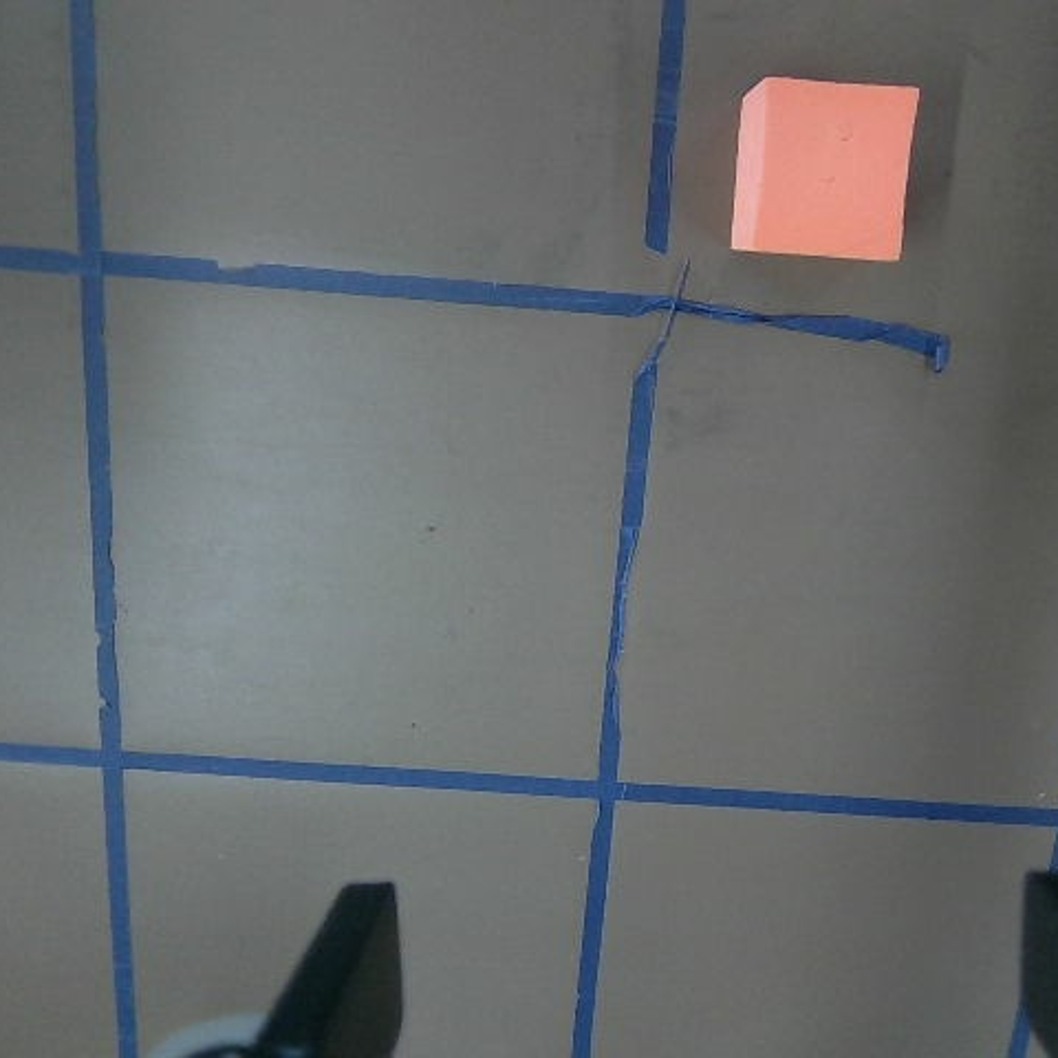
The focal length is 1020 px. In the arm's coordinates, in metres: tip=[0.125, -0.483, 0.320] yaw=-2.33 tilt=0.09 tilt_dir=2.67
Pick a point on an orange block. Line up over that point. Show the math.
Orange block: pixel (823, 144)
Going straight down, the gripper lands at: (640, 523)
Gap right in the picture: about 0.069 m
Gap up in the picture: about 0.154 m
Picture right, in the arm's axes = (cos(yaw), sin(yaw)) = (cos(-2.33), sin(-2.33)) = (-0.688, -0.725)
Picture up, in the arm's axes = (-sin(yaw), cos(yaw)) = (0.725, -0.688)
Move = gap right * picture right + gap up * picture up = 0.069 * (-0.688, -0.725) + 0.154 * (0.725, -0.688) = (0.064, -0.156) m
Goal = tip + move = (0.125, -0.483) + (0.064, -0.156) = (0.189, -0.639) m
Distance to move = sqrt(0.064^2 + (-0.156)^2) = 0.169 m
Lined up to begin with (within 0.02 m)? 0.169 >= 0.02, so no
